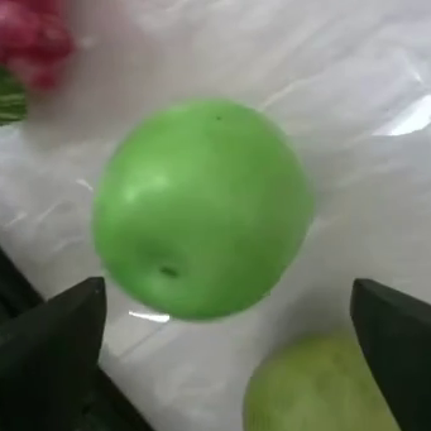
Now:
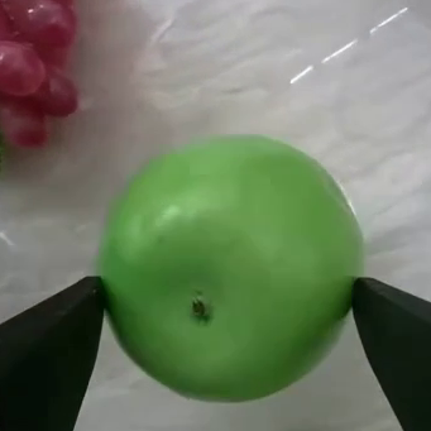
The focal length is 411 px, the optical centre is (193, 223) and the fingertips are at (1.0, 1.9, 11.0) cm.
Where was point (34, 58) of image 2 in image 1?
[26, 12]
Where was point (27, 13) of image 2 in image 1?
out of view
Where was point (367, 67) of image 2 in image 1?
out of view
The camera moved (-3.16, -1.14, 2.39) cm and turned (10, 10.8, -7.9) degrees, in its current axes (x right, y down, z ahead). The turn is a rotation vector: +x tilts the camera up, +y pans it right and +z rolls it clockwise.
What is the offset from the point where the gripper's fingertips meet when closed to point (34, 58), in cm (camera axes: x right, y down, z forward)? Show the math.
Match in image 1: (26, 12)
Lens distortion: small
Without the rotation = (26, 12) rotated by (-10, -10.8, 7.9) degrees = (-27, 56)
Shift in x = -27 − 34 = -61 px
Pixels from centre = -27 − 193 = -220 px
Depth = (focal length × move right − pixels from centre × move ahead) / shift = (411 × (-3.16) − (-220) × 2.39) / (-61) = (-1298.76 − (-525.8)) / (-61) = -772.96 / (-61) = 12.7 cm
Right of the camera = (x − centre x) × depth / focal length = (34 − 193) × 12.7 / 411 = -4.9 cm
Down from the camera = (y − centre y) × depth / focal length = (58 − 223) × 12.7 / 411 = -5.1 cm
From the fingertips = (right, down, depth) − fingertips = (-4.9, -5.1, 12.7) − (1.0, 1.9, 11.0) = (-5.9, -7.0, 1.7) cm
Between the fingers? no
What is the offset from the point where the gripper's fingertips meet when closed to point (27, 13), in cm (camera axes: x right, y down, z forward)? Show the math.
Match in image 1: out of view, so can't triangulate
Depth by eye ≈ 12.6 cm
Right of the camera = (x − centre x) × depth / focal length = (27 − 193) × 12.6 / 411 = -5.1 cm
Down from the camera = (y − centre y) × depth / focal length = (13 − 223) × 12.6 / 411 = -6.4 cm
From the fingertips = (right, down, depth) − fingertips = (-5.1, -6.4, 12.6) − (1.0, 1.9, 11.0) = (-6.1, -8.3, 1.6) cm
Between the fingers? no
